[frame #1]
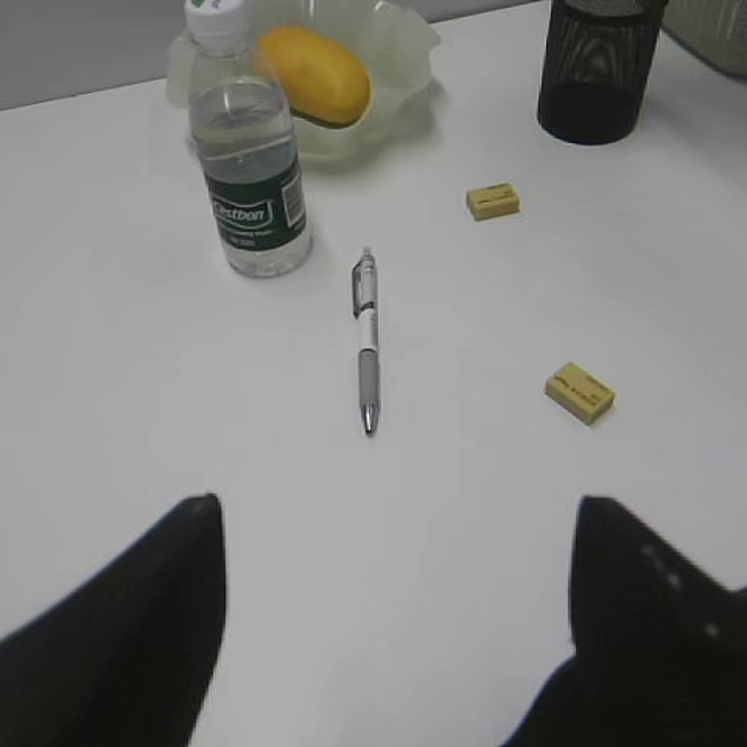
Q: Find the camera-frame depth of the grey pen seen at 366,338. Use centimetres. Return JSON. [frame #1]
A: {"estimate_cm": 45.9}
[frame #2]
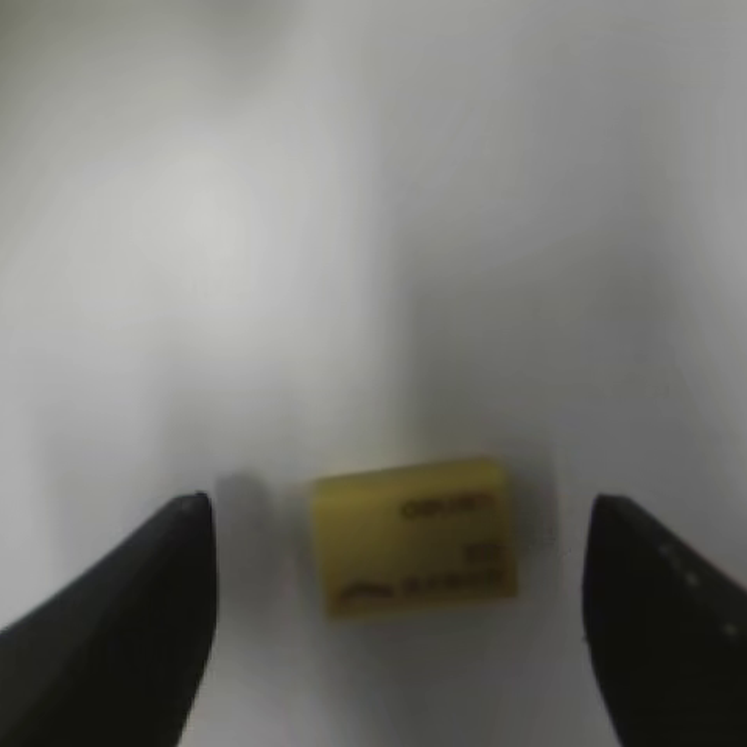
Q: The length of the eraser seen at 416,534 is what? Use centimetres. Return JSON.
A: {"estimate_cm": 3.2}
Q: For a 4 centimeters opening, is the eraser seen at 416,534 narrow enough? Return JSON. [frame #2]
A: {"estimate": true}
